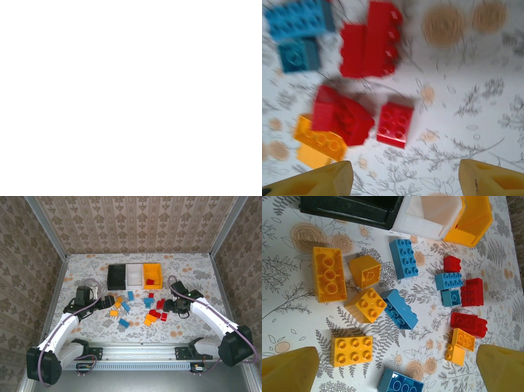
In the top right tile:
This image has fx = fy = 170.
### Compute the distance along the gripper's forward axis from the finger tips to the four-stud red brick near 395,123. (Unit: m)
That'd be 0.079m.

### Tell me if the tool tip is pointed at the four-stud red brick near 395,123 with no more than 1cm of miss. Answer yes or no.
No.

